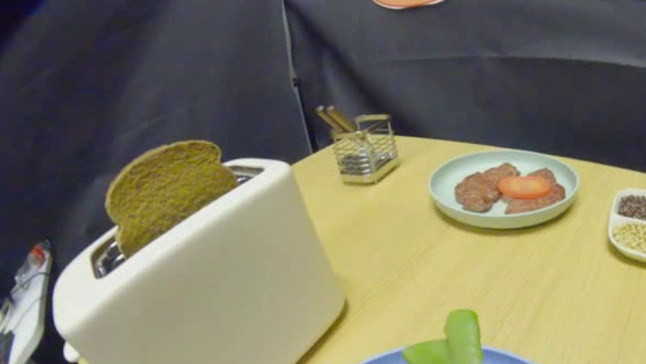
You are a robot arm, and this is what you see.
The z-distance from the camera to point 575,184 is 37.1 cm.
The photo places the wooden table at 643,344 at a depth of 16.1 cm.
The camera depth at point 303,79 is 102.4 cm.
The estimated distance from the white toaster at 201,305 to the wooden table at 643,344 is 33.3 cm.
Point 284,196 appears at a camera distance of 25.8 cm.
